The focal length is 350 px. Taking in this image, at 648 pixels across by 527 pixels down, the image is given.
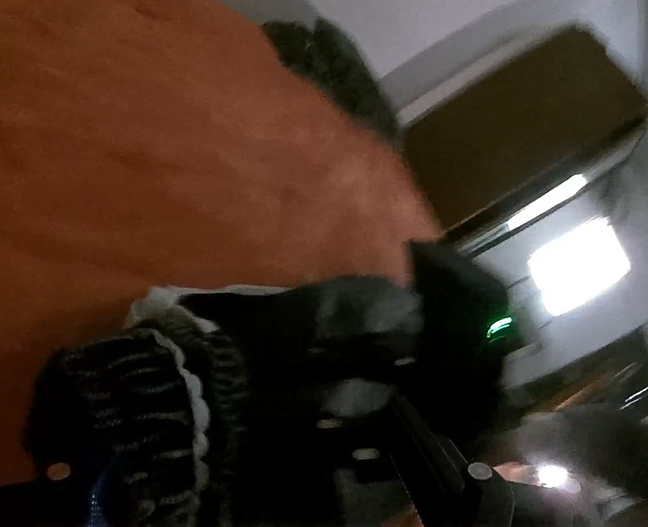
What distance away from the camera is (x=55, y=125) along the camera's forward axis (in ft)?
0.60

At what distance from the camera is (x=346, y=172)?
618 millimetres

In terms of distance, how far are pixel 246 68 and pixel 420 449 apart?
58.4 centimetres

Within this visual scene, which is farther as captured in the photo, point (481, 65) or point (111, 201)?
point (481, 65)

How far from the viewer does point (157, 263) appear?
8.53 inches

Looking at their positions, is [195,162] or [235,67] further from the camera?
[235,67]

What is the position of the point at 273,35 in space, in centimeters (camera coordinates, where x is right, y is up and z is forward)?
(-10.1, 57.1, 72.6)

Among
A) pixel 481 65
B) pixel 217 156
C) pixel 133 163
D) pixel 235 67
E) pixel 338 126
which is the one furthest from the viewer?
pixel 481 65

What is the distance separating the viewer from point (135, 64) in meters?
0.28

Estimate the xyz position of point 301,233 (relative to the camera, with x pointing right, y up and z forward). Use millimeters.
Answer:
(-25, 33, 390)

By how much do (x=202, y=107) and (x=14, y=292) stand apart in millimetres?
289

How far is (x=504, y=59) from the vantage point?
1.34 m

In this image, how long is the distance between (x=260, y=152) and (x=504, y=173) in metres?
1.49

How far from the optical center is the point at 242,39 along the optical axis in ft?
1.88

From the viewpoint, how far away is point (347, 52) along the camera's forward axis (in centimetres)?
80.7

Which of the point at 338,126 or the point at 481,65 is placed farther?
the point at 481,65

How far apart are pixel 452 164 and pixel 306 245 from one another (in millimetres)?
1452

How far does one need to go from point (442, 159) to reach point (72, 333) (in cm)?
172.0

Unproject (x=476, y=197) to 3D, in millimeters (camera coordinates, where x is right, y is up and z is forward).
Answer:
(750, 334, 1571)

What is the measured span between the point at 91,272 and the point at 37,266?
35 mm

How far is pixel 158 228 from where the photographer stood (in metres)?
0.23

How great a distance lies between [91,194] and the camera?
192mm

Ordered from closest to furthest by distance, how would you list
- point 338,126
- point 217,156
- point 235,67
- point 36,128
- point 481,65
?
point 36,128 < point 217,156 < point 235,67 < point 338,126 < point 481,65
